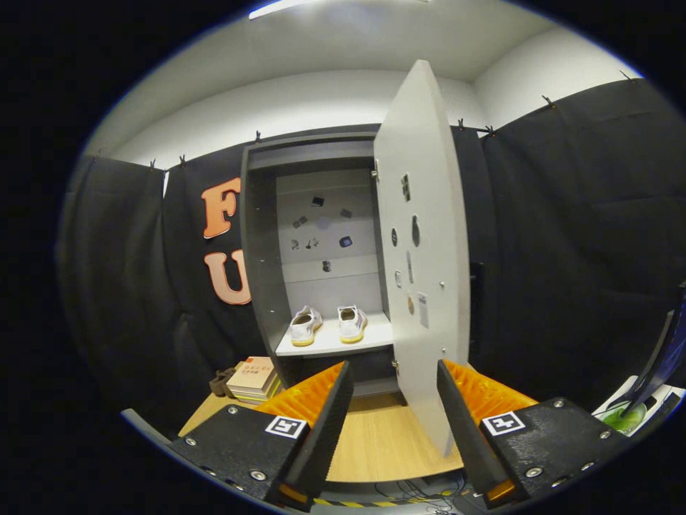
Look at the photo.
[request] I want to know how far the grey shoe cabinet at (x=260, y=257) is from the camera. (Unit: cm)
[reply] roughly 61.3 centimetres
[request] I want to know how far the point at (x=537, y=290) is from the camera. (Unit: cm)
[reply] roughly 78.8 centimetres
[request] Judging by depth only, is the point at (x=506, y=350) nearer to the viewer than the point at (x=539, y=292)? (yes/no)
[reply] no
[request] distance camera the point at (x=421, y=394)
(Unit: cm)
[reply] roughly 36.1 centimetres
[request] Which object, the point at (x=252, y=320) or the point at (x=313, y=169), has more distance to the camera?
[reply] the point at (x=252, y=320)
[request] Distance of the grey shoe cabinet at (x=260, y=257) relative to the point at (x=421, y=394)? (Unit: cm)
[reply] roughly 53.8 centimetres
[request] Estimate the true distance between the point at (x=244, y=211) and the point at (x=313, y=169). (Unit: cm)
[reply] roughly 30.1 centimetres
